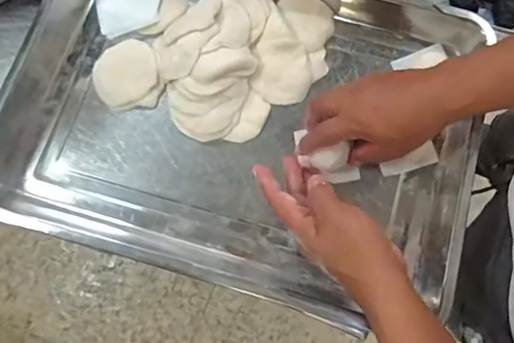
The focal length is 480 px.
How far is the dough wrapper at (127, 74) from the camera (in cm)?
54.6
